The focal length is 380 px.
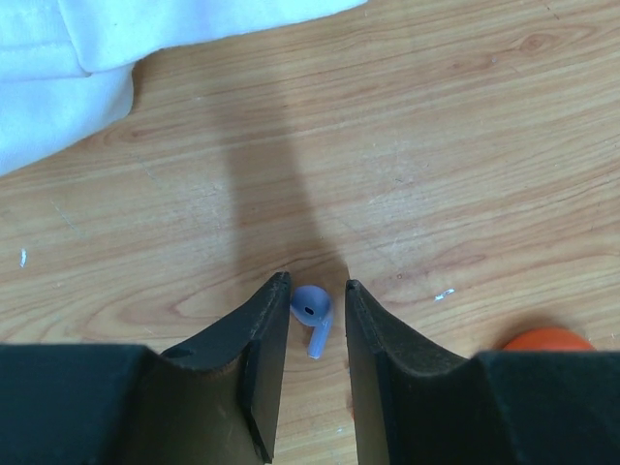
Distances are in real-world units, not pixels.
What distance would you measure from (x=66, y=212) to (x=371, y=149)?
114 mm

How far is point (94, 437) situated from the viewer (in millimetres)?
30

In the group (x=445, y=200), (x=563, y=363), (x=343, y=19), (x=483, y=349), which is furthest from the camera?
(x=483, y=349)

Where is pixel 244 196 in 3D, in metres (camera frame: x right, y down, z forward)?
(-0.026, -0.015, 0.140)

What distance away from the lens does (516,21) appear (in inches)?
5.18

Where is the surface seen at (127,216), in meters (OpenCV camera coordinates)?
(-0.069, -0.007, 0.138)

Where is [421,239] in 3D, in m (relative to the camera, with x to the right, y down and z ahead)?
(0.043, 0.002, 0.152)

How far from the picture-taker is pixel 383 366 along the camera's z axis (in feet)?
0.216

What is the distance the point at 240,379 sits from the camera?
0.204ft

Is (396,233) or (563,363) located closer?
(563,363)

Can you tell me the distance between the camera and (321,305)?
0.147m

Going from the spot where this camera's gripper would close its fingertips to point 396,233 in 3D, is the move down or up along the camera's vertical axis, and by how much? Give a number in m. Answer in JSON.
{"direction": "up", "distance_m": 0.019}

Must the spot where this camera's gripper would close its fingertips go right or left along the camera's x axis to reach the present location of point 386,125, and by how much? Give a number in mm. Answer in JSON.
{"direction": "right", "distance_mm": 26}

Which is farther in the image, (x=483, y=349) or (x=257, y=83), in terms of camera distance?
(x=483, y=349)

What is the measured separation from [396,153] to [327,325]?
7.4 cm

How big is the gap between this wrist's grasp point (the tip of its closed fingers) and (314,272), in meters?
0.005

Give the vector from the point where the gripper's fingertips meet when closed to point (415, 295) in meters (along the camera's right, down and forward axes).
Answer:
(0.042, 0.007, 0.010)

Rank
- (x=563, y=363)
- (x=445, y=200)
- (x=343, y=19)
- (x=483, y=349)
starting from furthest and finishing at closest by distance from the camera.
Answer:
(x=483, y=349)
(x=445, y=200)
(x=343, y=19)
(x=563, y=363)

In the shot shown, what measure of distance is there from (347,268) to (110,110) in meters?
0.099

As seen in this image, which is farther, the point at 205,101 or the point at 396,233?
the point at 396,233

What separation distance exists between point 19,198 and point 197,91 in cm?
7.4

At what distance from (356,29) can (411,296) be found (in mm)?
104

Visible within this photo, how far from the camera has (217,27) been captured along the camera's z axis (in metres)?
0.098

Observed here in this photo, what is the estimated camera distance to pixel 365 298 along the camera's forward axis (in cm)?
11.4

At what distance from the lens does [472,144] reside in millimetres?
143

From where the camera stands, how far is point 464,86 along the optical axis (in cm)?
13.6

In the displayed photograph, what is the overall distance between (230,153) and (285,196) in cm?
2.5
